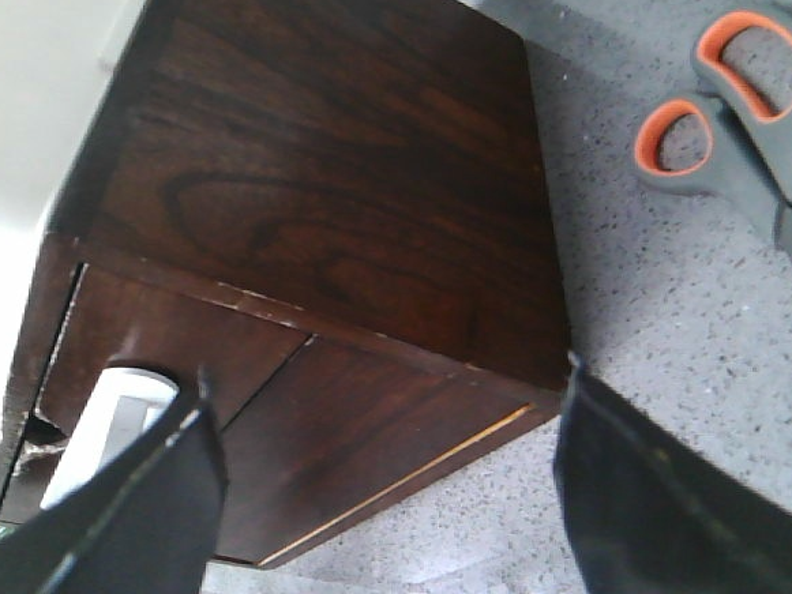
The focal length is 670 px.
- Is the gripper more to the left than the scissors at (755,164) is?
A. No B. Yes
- B. Yes
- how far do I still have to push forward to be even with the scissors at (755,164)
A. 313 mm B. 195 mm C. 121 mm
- C. 121 mm
